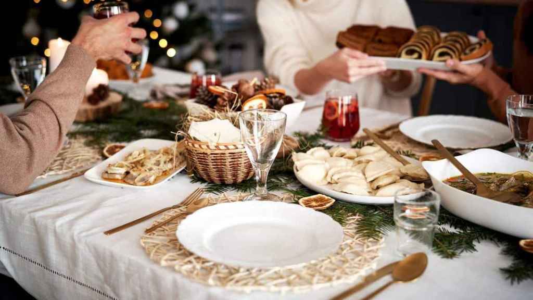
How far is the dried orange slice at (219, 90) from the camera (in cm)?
132.6
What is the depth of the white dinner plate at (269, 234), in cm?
82.6
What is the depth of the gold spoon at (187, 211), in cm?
94.9
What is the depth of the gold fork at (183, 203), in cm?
95.3
